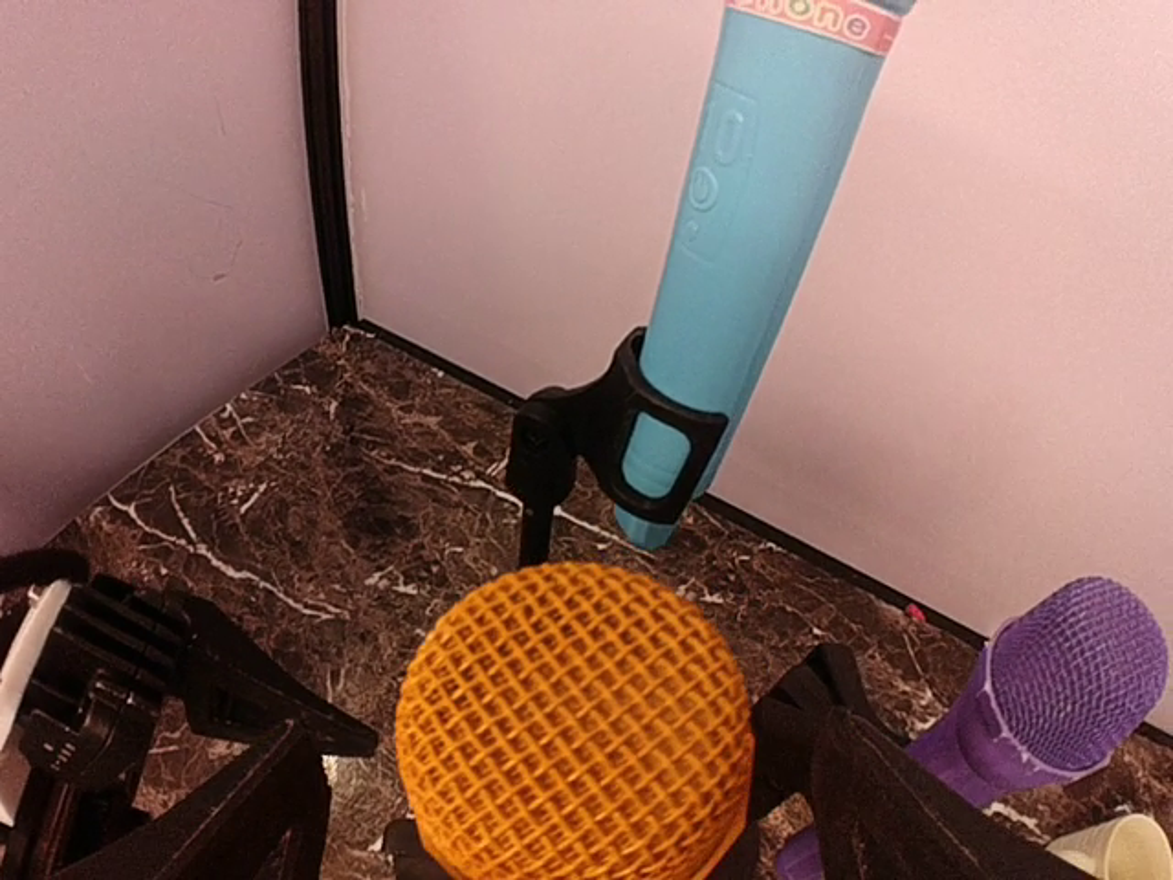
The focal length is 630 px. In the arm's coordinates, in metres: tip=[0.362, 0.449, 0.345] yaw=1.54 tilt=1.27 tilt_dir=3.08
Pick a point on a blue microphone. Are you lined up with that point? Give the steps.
Blue microphone: pixel (763, 237)
Spot straight below the gripper: (571, 760)
Gap right in the image ≈ 0.034 m
Gap up in the image ≈ 0.088 m
Image right, in the arm's axes = (cos(yaw), sin(yaw)) = (cos(1.54), sin(1.54)) = (0.031, 1.000)
Image up, in the arm's axes = (-sin(yaw), cos(yaw)) = (-1.000, 0.031)
Move = gap right · image right + gap up · image up = 0.034 · (0.031, 1.000) + 0.088 · (-1.000, 0.031) = (-0.087, 0.037) m
Target = tip + move = (0.362, 0.449) + (-0.087, 0.037) = (0.275, 0.486) m
Length of the move = √((-0.087)² + 0.037²) = 0.095 m
Lined up (within 0.02 m)? 0.095 ≥ 0.02, so no
